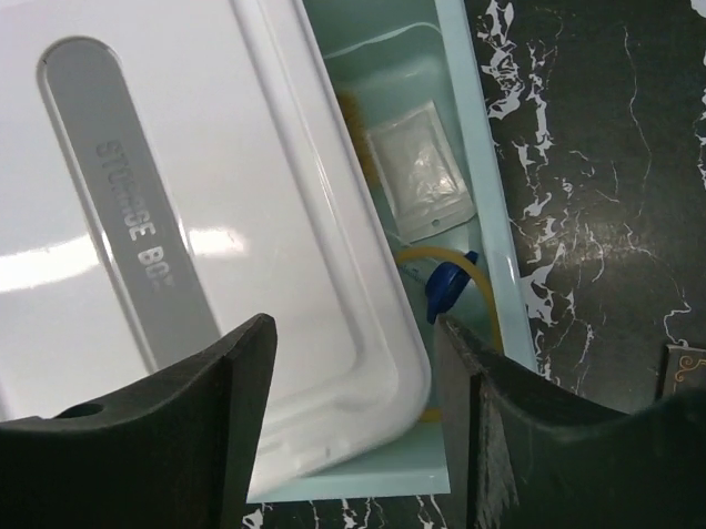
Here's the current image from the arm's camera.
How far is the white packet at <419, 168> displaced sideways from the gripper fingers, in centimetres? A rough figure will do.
4 right
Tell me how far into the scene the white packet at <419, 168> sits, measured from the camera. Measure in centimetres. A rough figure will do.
36
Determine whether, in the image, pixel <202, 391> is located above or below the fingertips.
below
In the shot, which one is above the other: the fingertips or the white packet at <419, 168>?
the white packet at <419, 168>
